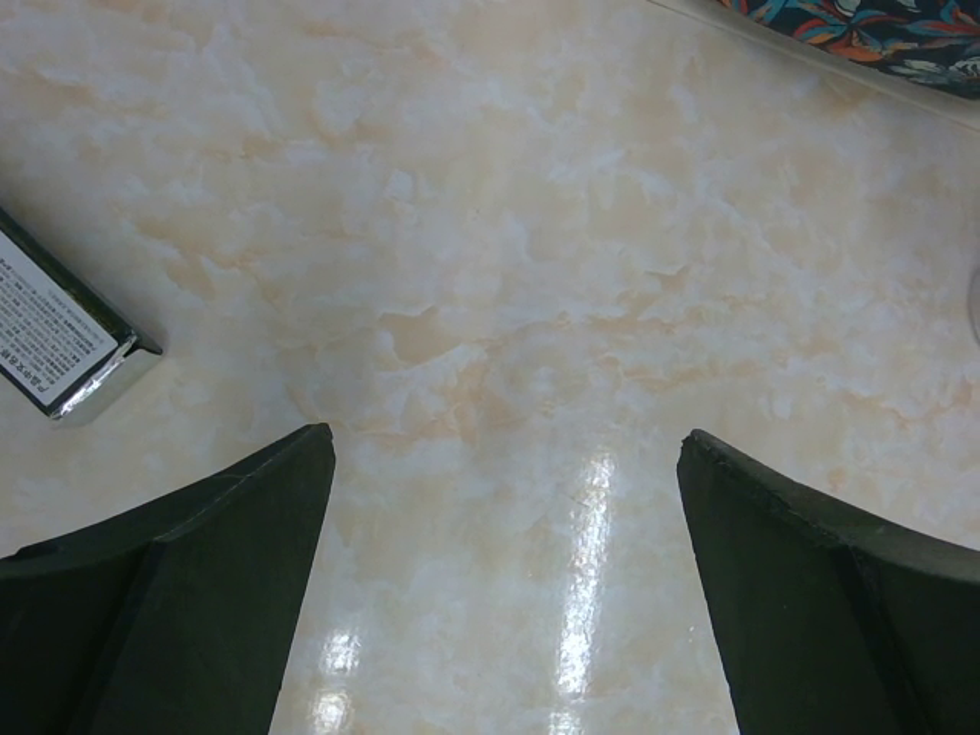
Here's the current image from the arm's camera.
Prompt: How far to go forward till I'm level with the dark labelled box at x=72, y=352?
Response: 7.3 cm

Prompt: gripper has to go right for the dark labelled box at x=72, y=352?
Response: no

